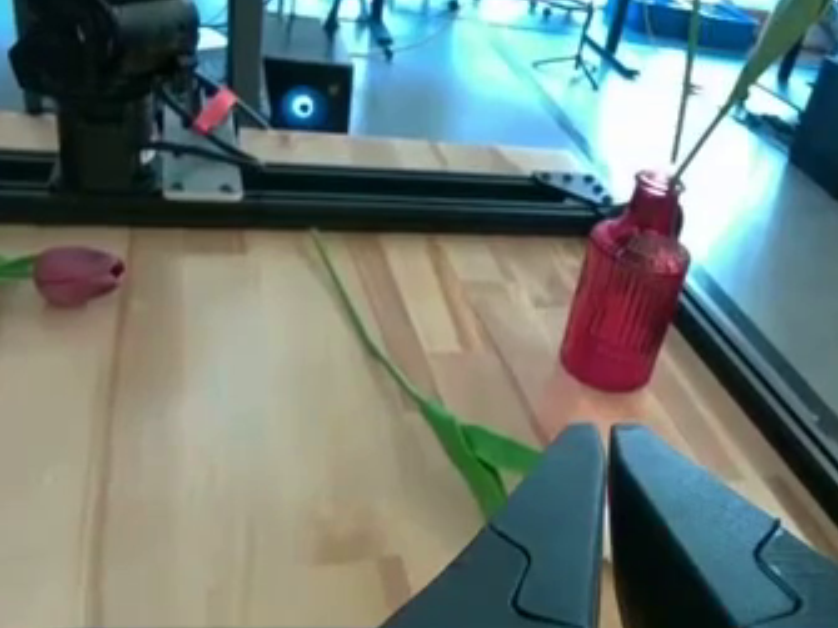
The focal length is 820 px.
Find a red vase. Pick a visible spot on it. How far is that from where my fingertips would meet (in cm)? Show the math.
Where the fingertips would meet: at (622, 466), depth ≈ 10.9 cm
Red vase: at (634, 268), depth ≈ 45.6 cm
Forward = object depth - fingertip depth = 45.6 - 10.9 = 34.7 cm
Right of the fingertips ≈ 4.0 cm
Down from the fingertips ≈ -5.1 cm
Straight-line distance = √(forward² + right² + down²) = √(34.7² + 4.0² + (-5.1)²) = 35.3 cm
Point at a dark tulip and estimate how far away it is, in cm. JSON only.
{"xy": [78, 273], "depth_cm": 44.1}
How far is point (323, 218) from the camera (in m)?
0.579
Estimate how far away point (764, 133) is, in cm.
397.0
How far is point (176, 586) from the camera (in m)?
0.317
